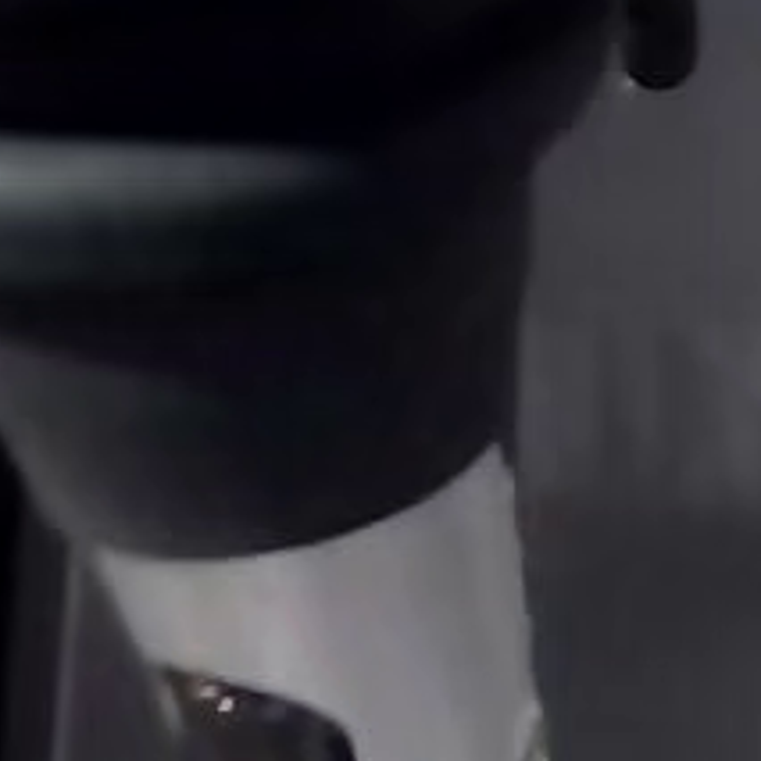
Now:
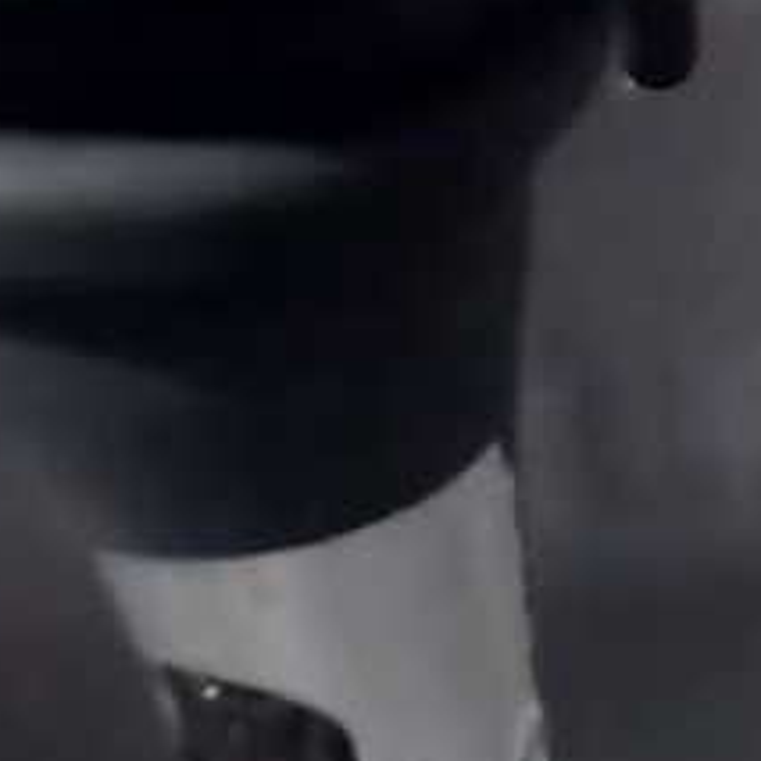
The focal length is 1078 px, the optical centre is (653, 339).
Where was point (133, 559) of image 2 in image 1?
on the gripper
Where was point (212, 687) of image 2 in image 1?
on the gripper
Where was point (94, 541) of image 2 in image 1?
on the gripper
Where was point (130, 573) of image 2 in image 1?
on the gripper
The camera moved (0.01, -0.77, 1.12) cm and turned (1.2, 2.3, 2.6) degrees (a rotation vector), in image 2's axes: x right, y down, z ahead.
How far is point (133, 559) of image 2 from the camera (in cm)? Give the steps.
In image 1: it moves with the camera, so can't triangulate
Estimated depth ≈ 7.2 cm
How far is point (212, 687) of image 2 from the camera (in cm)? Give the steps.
In image 1: it moves with the camera, so can't triangulate
Estimated depth ≈ 8.0 cm
